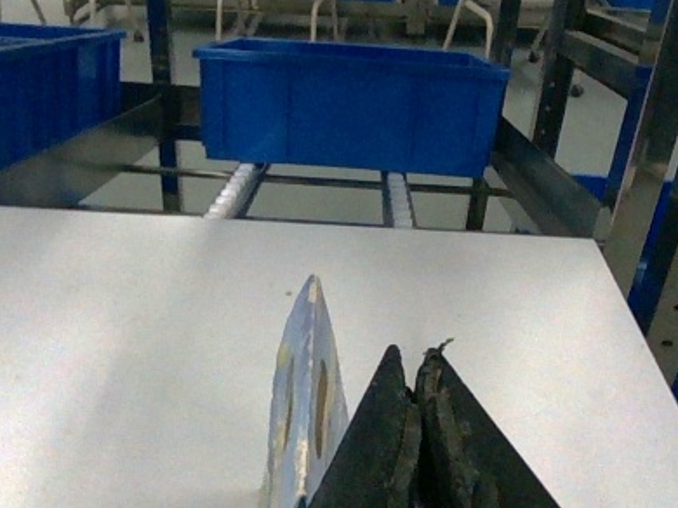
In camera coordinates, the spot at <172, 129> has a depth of 1397 mm.
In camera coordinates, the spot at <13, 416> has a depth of 454 mm.
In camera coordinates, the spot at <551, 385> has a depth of 499 mm.
